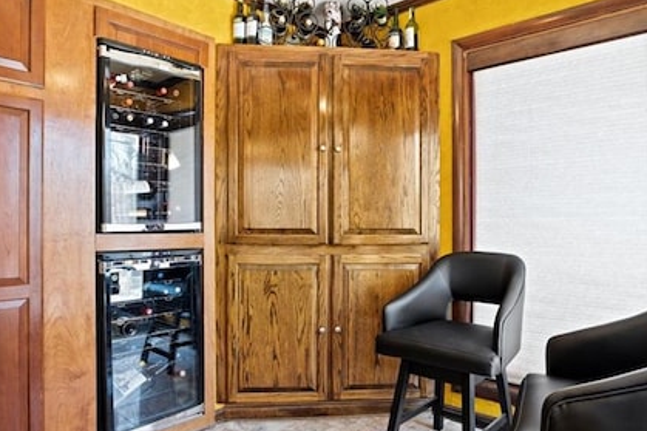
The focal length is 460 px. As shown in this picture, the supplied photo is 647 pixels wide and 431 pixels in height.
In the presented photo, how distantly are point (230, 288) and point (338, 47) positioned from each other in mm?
1600

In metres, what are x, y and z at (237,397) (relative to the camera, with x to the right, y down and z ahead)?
(-0.49, 1.05, 2.68)

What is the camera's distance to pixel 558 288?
7.62 feet

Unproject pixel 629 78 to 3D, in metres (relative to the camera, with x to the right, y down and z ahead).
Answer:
(1.43, -0.64, 2.10)

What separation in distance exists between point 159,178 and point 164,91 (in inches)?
18.0

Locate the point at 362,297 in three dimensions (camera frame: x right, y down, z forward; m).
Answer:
(0.23, 0.48, 2.69)

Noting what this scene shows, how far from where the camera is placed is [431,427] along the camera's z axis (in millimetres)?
2478

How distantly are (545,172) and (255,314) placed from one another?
1.78 metres

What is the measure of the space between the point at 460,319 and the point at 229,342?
1.35 m

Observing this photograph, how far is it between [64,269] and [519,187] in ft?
7.42

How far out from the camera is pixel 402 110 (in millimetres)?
2712

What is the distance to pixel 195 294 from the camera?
2.57 m

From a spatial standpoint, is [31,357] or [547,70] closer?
[31,357]

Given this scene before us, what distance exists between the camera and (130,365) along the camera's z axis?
236 centimetres

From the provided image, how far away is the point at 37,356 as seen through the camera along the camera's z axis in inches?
79.0

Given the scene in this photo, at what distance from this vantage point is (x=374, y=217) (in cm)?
269

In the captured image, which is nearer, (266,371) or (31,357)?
(31,357)

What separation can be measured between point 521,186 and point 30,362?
8.08 feet

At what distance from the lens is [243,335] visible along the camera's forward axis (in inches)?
106

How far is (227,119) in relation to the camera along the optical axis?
2705mm
